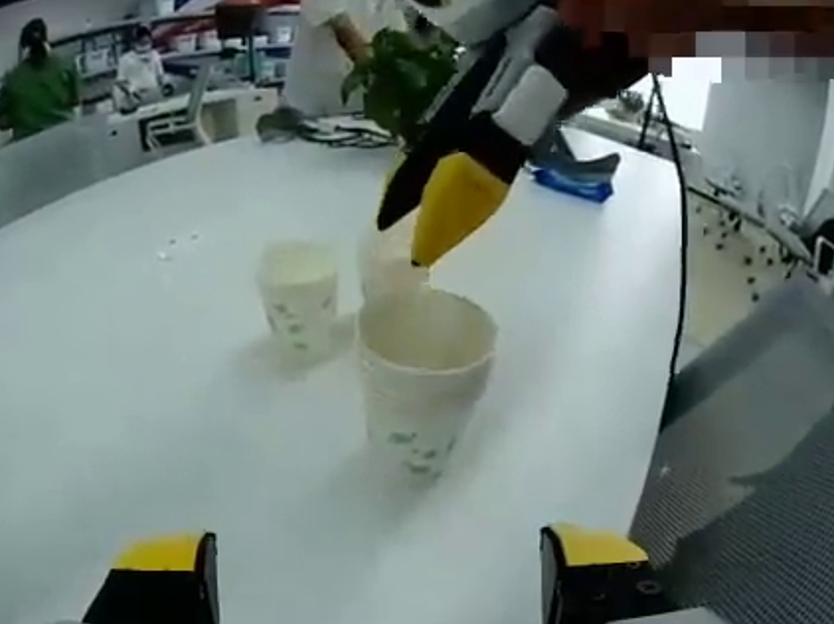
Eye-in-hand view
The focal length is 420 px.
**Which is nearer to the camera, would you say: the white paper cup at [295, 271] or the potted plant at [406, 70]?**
white paper cup

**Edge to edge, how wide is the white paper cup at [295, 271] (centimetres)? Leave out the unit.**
6

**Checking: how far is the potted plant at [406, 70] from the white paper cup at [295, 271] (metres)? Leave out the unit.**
0.61

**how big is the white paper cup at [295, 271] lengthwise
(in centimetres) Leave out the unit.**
9

